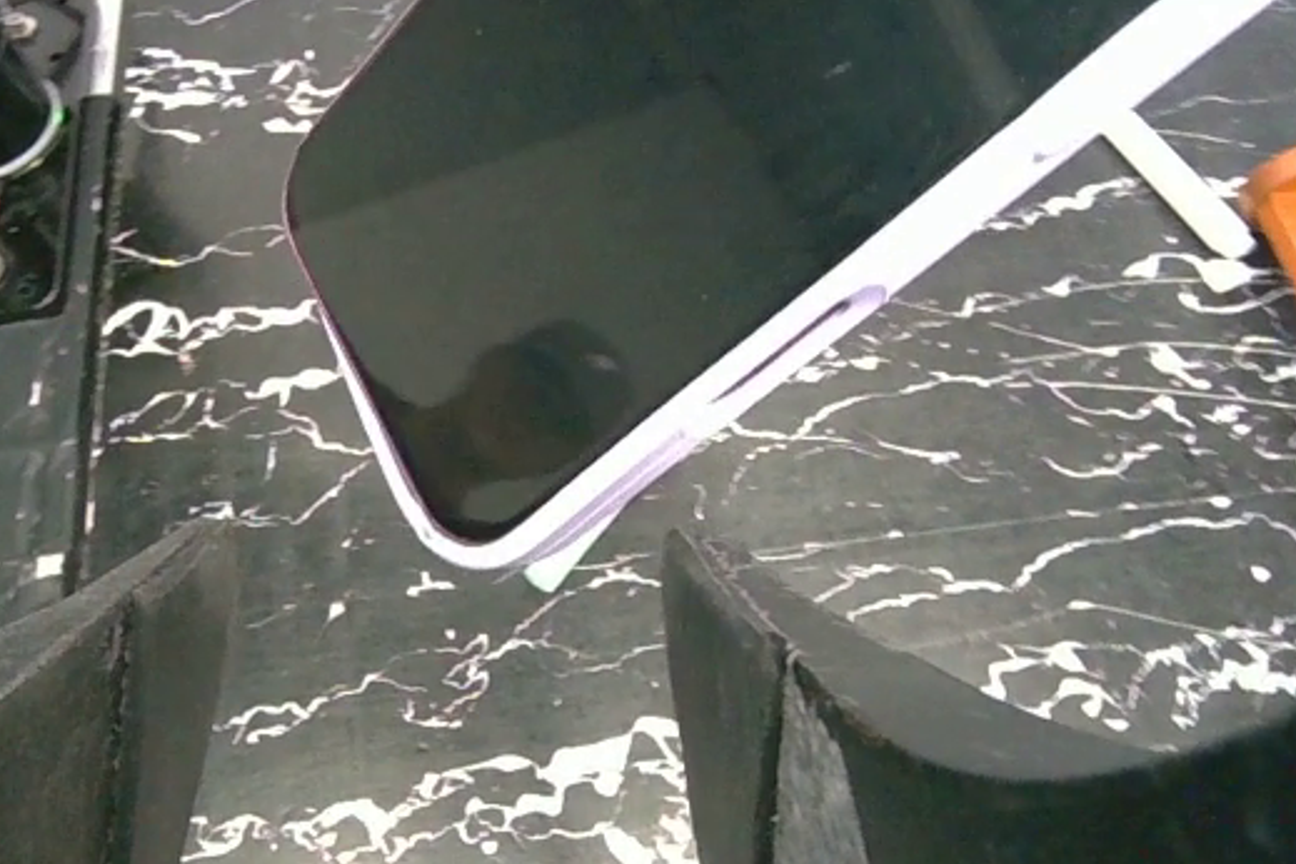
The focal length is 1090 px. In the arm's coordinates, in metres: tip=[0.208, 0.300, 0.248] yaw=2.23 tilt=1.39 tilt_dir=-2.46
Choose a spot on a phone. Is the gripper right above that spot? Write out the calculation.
Phone: at (695, 116)
Spot straight below the gripper: (444, 543)
Offset right in the picture ≈ 0.035 m
Offset up in the picture ≈ 0.029 m
Picture right, in the arm's axes = (cos(yaw), sin(yaw)) = (cos(2.23), sin(2.23)) = (-0.612, 0.790)
Picture up, in the arm's axes = (-sin(yaw), cos(yaw)) = (-0.790, -0.612)
Move = offset right × picture right + offset up × picture up = 0.035 × (-0.612, 0.790) + 0.029 × (-0.790, -0.612) = (-0.044, 0.010) m
Goal = tip + move = (0.208, 0.300) + (-0.044, 0.010) = (0.164, 0.310) m
Length of the move = √((-0.044)² + 0.010²) = 0.045 m
Lined up (within 0.02 m)? 0.045 ≥ 0.02, so no
